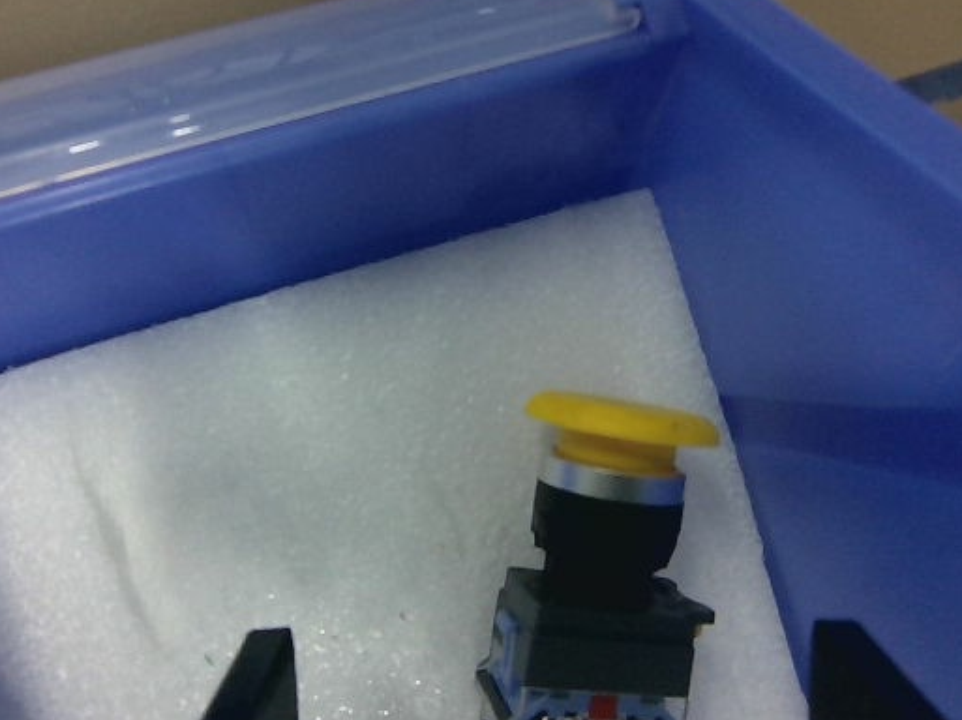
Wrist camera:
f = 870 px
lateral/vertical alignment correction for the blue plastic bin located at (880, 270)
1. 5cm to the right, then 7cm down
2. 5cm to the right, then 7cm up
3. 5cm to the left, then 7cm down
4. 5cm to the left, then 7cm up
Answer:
2
